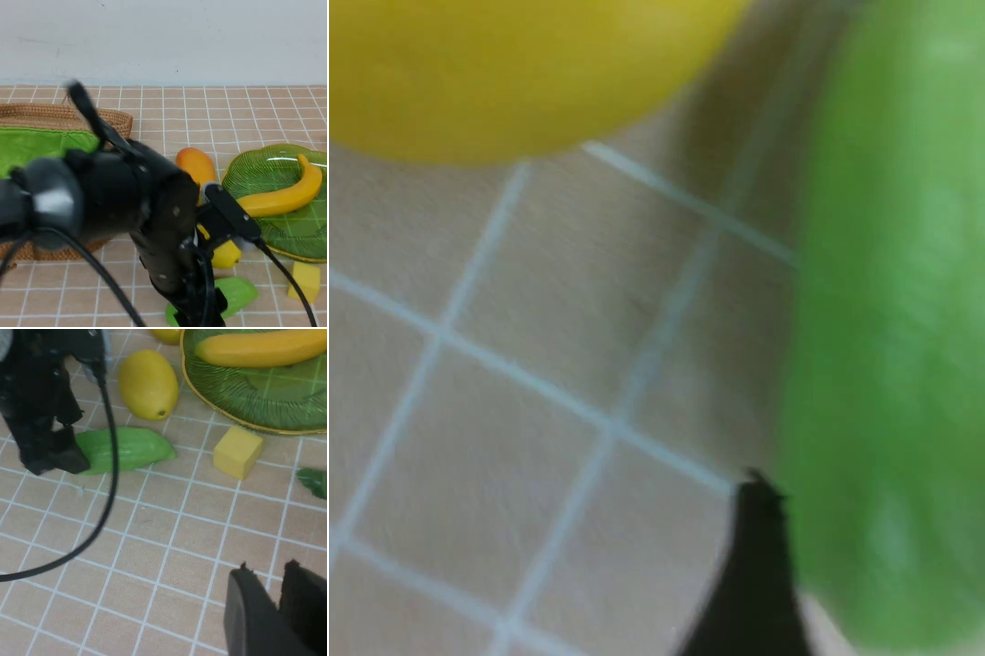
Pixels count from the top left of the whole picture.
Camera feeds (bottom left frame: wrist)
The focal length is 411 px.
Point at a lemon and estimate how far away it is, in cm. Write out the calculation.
Pixel: (148, 384)
Endpoints: (137, 351), (160, 420)
Span in pixels = √((160 - 137)² + (420 - 351)²) = 73 px
Physical span ≈ 8.2 cm
Distance = focal length · physical span / span in pixels = 411 · 8.2 / 73 = 46.2 cm
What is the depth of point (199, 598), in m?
0.389
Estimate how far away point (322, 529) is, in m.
0.393
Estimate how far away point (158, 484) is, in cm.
45.1
